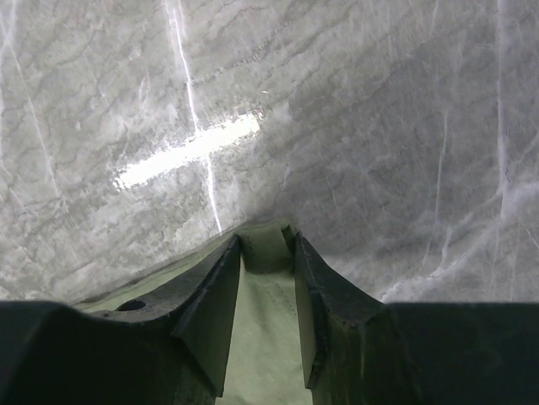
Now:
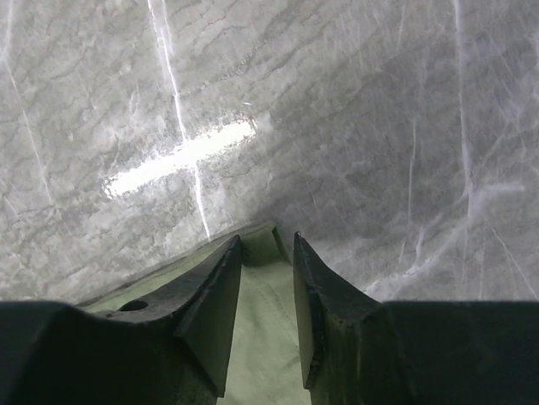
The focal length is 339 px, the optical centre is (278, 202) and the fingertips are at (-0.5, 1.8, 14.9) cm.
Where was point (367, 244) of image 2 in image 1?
[390, 244]
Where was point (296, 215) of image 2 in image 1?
[314, 212]
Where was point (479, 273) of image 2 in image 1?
[510, 278]
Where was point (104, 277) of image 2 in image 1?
[111, 273]
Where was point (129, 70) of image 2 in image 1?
[139, 55]
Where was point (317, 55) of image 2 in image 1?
[342, 39]
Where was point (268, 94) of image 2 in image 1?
[287, 81]
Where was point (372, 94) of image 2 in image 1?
[400, 82]
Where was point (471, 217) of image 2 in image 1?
[504, 218]
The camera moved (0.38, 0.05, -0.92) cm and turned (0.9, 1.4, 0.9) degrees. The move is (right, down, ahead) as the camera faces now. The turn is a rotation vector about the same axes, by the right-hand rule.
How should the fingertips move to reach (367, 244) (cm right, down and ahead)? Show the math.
In image 1: (390, 244)
Lens distortion: small
With the camera's turn undone = (390, 244) rotated by (-0.9, -1.4, -0.9) degrees = (382, 247)
Shift in x = 382 - 367 = 15 px
Pixels from centre = 382 - 278 = 104 px
Depth = (focal length × move right - pixels from centre × move ahead) / shift = (339 × 0.38 - 104 × (-0.92)) / 15 = (128.82 - (-95.68)) / 15 = 224.5 / 15 = 15.0 cm
Right of the camera = (x - centre x) × depth / focal length = (367 - 278) × 15.0 / 339 = 3.9 cm
Down from the camera = (y - centre y) × depth / focal length = (244 - 202) × 15.0 / 339 = 1.9 cm
From the fingertips = (right, down, depth) - fingertips = (3.9, 1.9, 15.0) - (-0.5, 1.8, 14.9) = (4.4, 0.1, 0.1) cm
Between the fingers? maybe
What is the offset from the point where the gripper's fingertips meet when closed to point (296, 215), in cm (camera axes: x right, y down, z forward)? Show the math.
In image 1: (314, 212)
Lens distortion: small
With the camera's turn undone = (314, 212) rotated by (-0.9, -1.4, -0.9) degrees = (306, 217)
Shift in x = 306 - 296 = 10 px
Pixels from centre = 306 - 278 = 28 px
Depth = (focal length × move right - pixels from centre × move ahead) / shift = (339 × 0.38 - 28 × (-0.92)) / 10 = (128.82 - (-25.76)) / 10 = 154.58 / 10 = 15.5 cm
Right of the camera = (x - centre x) × depth / focal length = (296 - 278) × 15.5 / 339 = 0.8 cm
Down from the camera = (y - centre y) × depth / focal length = (215 - 202) × 15.5 / 339 = 0.6 cm
From the fingertips = (right, down, depth) - fingertips = (0.8, 0.6, 15.5) - (-0.5, 1.8, 14.9) = (1.3, -1.2, 0.6) cm
Between the fingers? maybe
